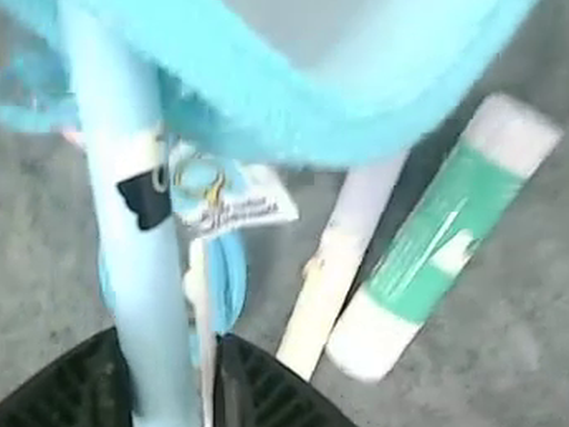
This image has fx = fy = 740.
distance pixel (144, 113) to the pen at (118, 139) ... 0.5 centimetres
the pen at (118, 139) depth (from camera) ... 10.3 centimetres
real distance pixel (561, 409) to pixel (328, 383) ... 7.4 centimetres
